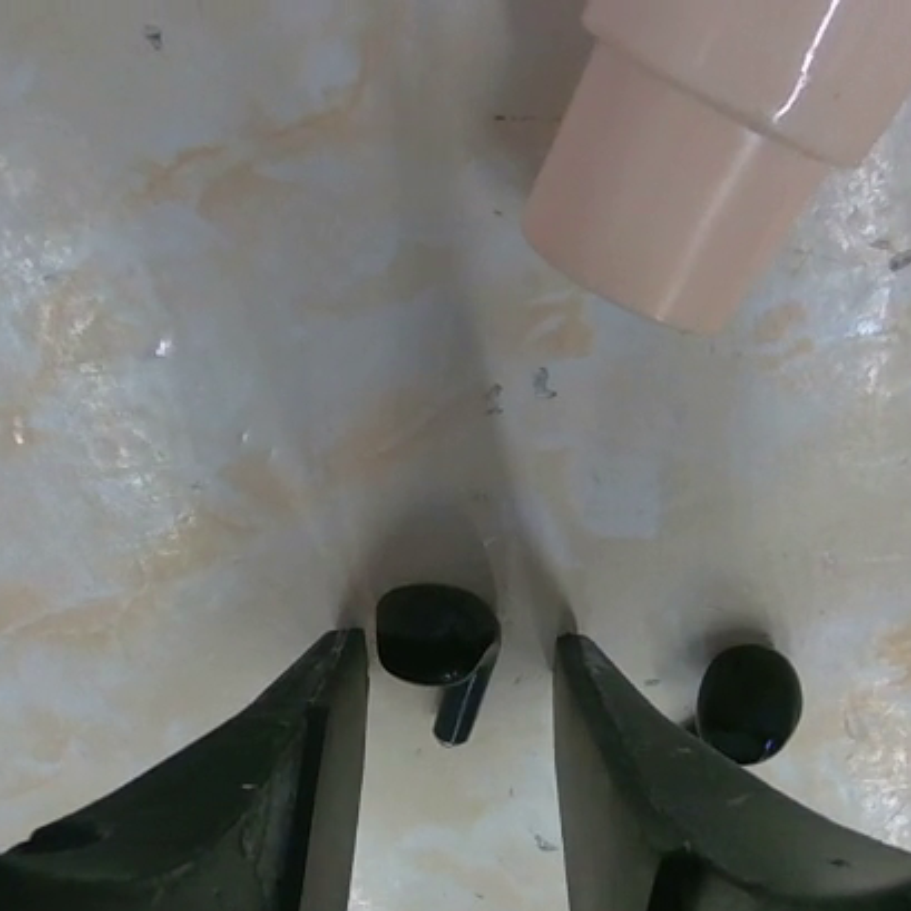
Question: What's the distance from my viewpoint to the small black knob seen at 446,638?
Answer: 14.4 cm

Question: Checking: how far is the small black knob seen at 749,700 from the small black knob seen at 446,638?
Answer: 4.6 cm

